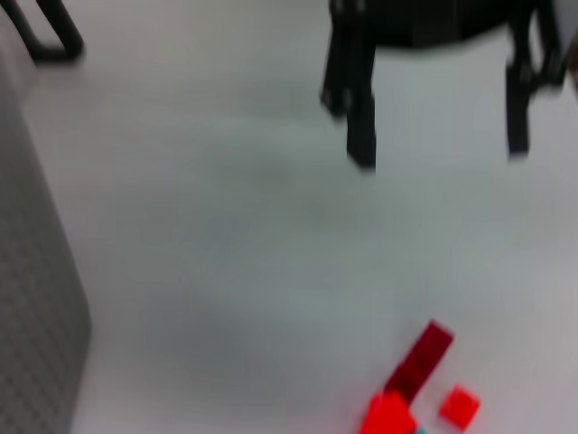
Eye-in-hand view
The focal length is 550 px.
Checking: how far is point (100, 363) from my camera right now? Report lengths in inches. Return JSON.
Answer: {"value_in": 11.7}
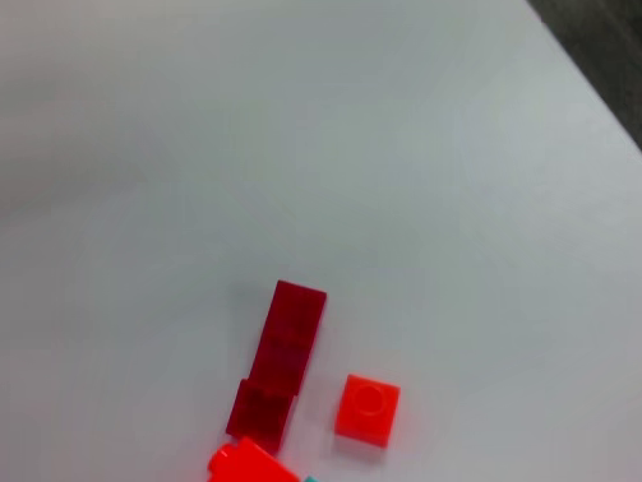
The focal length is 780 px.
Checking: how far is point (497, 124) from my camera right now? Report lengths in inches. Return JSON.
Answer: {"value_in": 11.0}
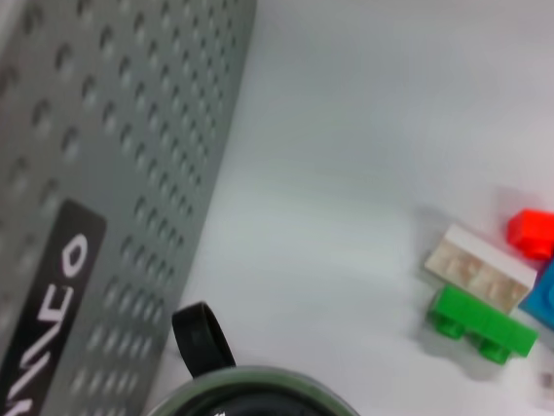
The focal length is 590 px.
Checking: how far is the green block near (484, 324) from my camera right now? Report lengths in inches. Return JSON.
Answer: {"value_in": 7.5}
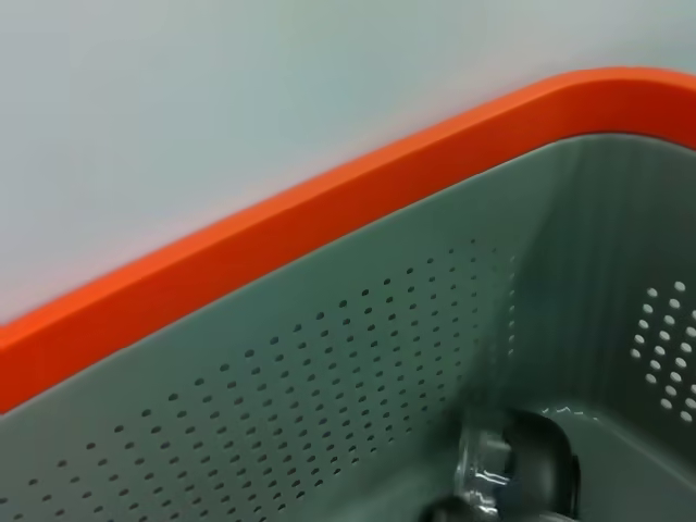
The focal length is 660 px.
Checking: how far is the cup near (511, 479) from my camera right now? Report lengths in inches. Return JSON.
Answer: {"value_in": 10.7}
